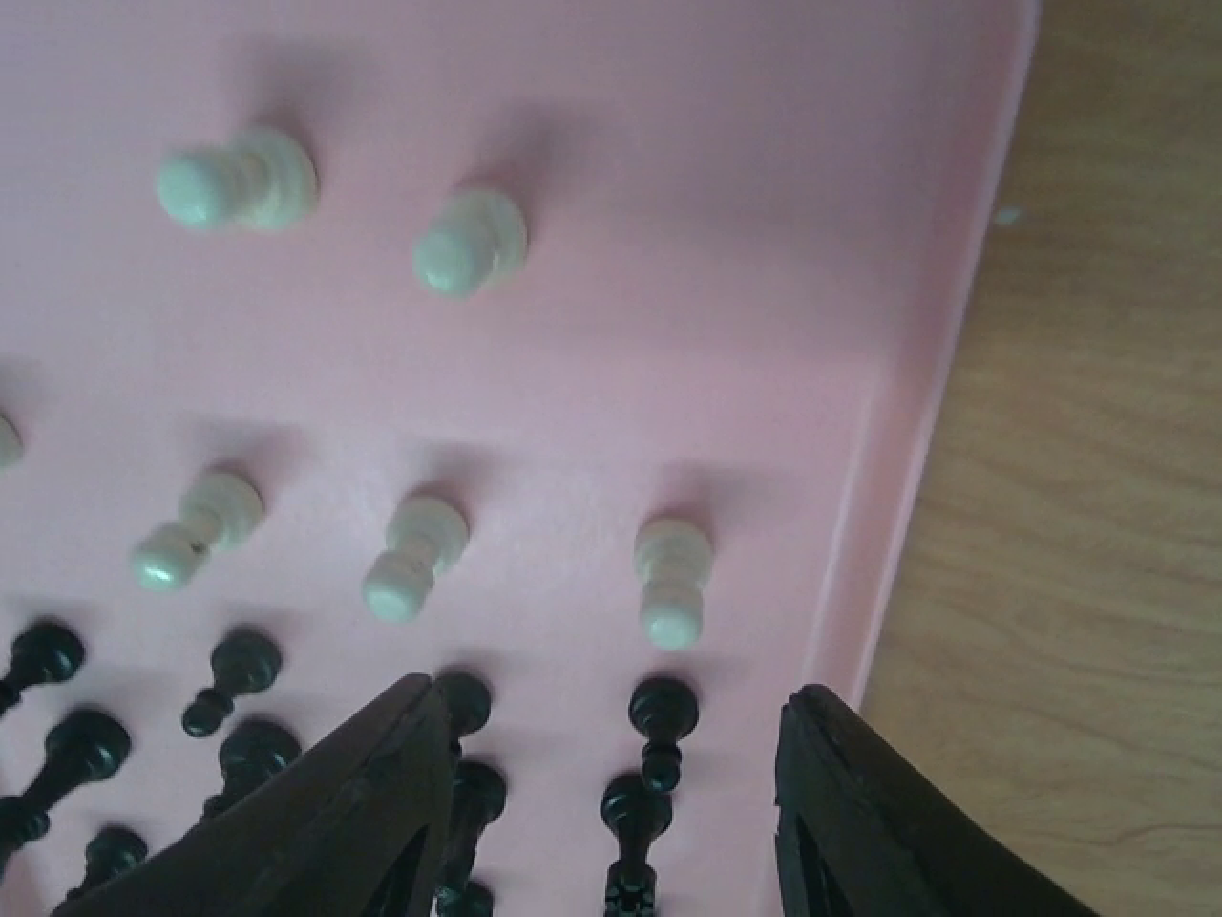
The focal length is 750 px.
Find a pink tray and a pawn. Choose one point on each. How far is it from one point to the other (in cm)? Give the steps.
Pink tray: at (757, 180), depth ≈ 12.4 cm
Pawn: at (249, 660), depth ≈ 16.9 cm
Offset in the image plane ≈ 14.1 cm
Depth offset = 16.9 − 12.4 = 4.5 cm
Straight-line distance = √(offset in the image plane² + depth offset²) = √(14.1² + 4.5²) = 14.8 cm
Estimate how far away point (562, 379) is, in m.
0.141
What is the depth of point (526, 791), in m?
0.186
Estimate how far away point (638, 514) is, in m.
0.151
